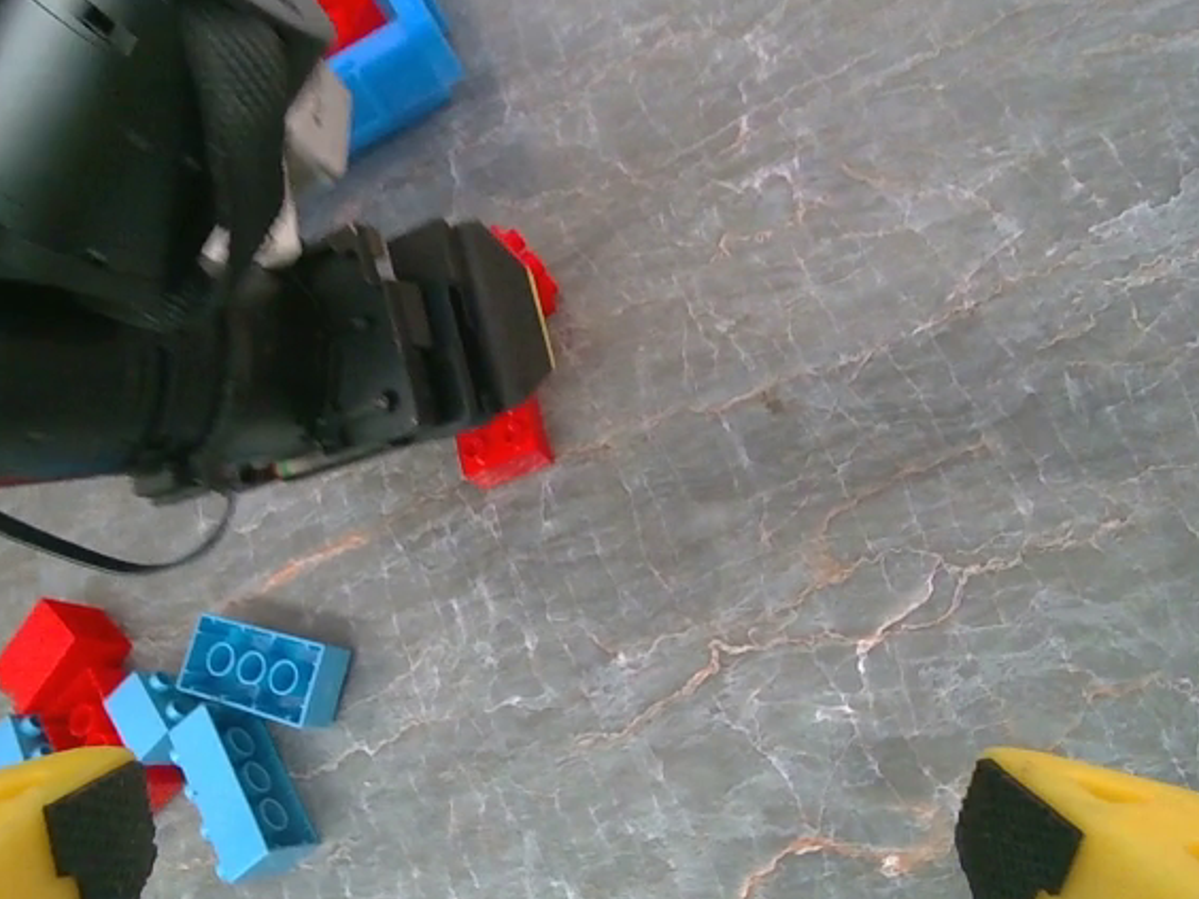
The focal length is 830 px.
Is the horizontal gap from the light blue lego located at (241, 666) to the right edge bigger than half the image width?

Yes

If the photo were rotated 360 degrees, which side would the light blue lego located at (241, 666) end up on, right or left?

Left

